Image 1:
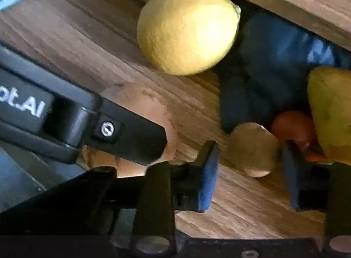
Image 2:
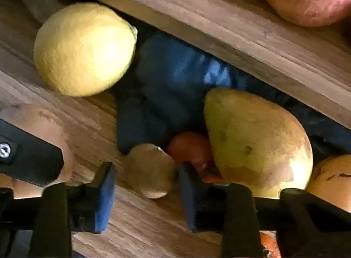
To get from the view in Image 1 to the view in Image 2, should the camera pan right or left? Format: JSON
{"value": "right"}
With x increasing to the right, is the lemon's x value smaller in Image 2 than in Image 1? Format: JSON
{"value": "yes"}
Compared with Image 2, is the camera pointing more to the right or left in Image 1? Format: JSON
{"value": "left"}
